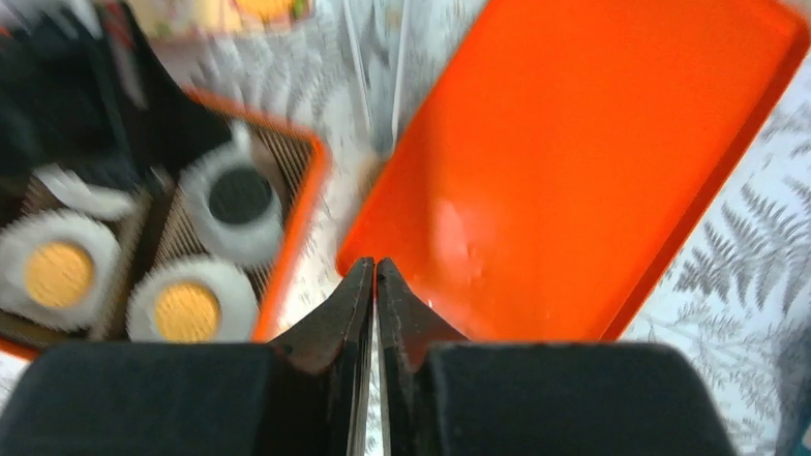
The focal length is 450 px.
Turn this photo upside down. Is the gripper then to the left or right of the golden cookie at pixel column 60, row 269?
=> left
If the image gets a direction arrow showing which way the golden cookie must move to reach the gripper, does it point left or right?
=> right
